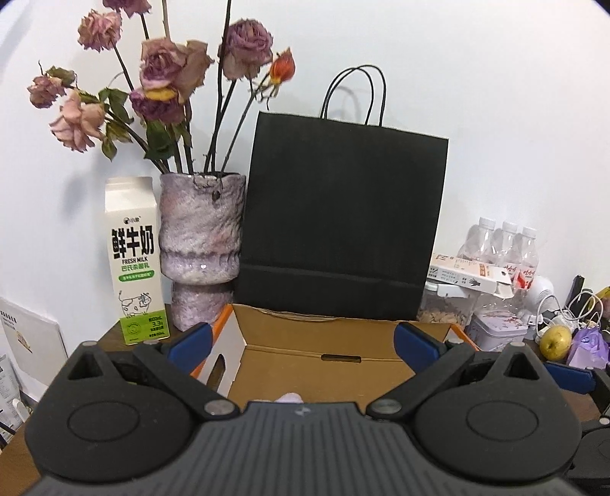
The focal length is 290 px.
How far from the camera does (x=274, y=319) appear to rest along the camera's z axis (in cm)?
37.5

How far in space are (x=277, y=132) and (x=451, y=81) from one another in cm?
34.2

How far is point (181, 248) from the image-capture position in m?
0.344

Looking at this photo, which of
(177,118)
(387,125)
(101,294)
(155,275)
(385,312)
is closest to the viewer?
(177,118)

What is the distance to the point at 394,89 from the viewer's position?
0.400 metres

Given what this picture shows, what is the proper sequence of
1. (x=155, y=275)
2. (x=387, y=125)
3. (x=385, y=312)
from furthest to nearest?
(x=387, y=125)
(x=385, y=312)
(x=155, y=275)

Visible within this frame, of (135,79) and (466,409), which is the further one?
(135,79)

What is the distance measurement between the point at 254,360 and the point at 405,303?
22.2 cm

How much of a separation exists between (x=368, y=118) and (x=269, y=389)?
42.3 centimetres

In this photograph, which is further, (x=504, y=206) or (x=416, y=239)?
(x=504, y=206)

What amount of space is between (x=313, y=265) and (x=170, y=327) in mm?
249

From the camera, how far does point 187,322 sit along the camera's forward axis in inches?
15.45

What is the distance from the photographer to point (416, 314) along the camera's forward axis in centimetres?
38.0

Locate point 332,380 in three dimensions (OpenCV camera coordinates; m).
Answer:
(0.038, 0.165, 0.345)

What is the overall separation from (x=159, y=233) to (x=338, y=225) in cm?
24.2

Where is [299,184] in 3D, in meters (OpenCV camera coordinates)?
(-0.004, -0.085, 0.344)

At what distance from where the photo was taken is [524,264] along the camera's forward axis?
436mm

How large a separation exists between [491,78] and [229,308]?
2.013 ft

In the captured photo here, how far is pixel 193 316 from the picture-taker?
0.389 metres

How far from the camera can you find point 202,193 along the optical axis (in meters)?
0.332

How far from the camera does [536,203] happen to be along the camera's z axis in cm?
44.1

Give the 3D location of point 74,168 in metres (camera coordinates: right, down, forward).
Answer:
(-0.484, -0.181, 0.435)

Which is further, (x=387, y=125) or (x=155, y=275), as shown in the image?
(x=387, y=125)
